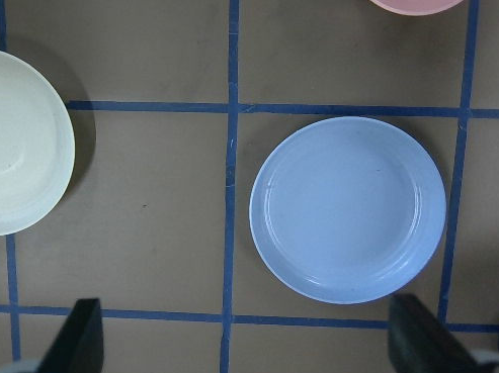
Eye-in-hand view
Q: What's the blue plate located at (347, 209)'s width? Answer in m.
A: About 0.200 meters, judging by the image.
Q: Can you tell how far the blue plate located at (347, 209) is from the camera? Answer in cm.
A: Estimated at 50.5 centimeters.
